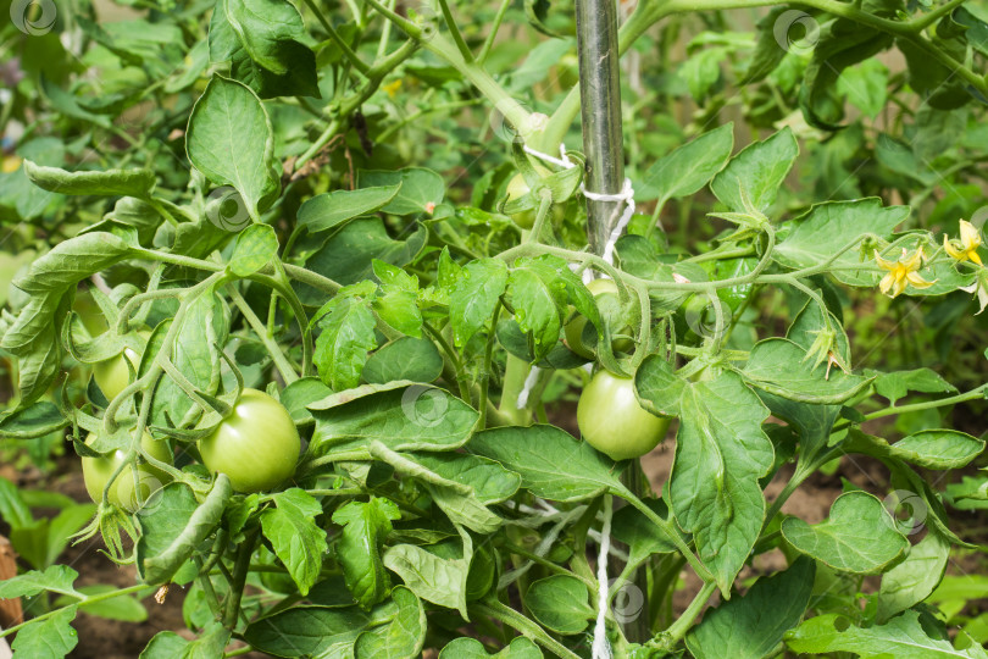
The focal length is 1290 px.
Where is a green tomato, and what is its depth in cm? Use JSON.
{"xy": [254, 444], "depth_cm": 72.5}
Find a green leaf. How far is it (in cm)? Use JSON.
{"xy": [712, 460], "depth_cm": 71.5}
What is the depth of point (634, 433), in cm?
77.7
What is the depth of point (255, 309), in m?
0.948
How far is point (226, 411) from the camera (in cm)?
72.4
